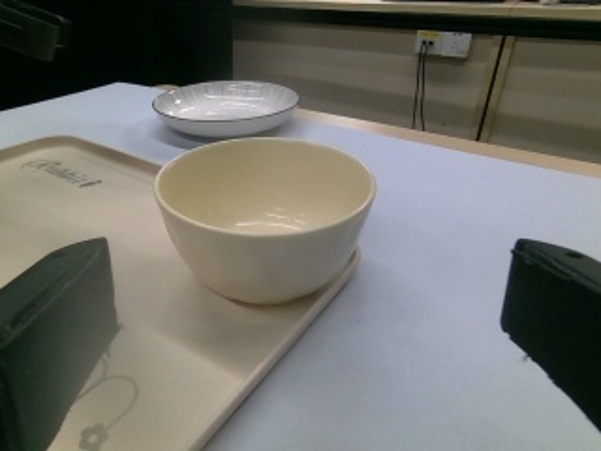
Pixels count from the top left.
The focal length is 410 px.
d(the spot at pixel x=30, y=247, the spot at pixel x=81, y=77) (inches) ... 35.9
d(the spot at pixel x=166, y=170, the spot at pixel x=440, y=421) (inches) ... 7.4
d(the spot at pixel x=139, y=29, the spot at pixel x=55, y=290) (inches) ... 50.1
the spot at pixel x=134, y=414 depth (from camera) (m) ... 0.172
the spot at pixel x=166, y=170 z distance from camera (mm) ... 233
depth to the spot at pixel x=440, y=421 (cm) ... 17.8
